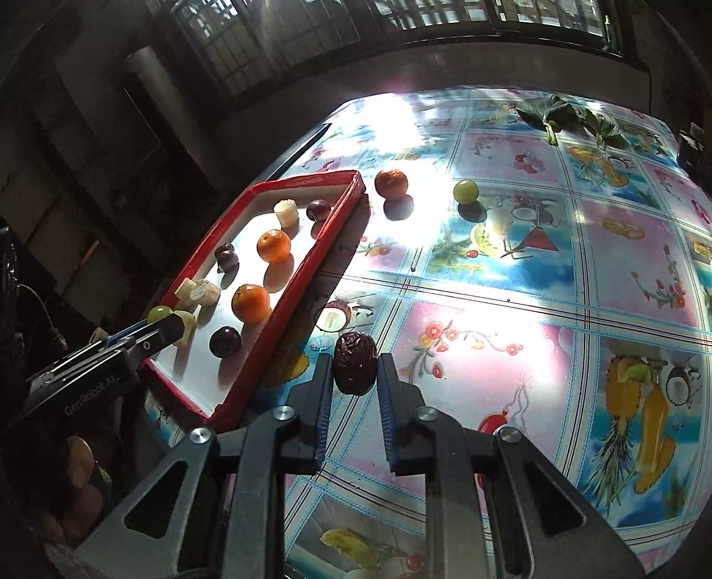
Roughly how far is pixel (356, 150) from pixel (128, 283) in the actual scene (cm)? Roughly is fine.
186 centimetres
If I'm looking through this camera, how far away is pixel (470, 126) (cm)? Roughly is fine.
34 centimetres
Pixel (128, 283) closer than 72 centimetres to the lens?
no
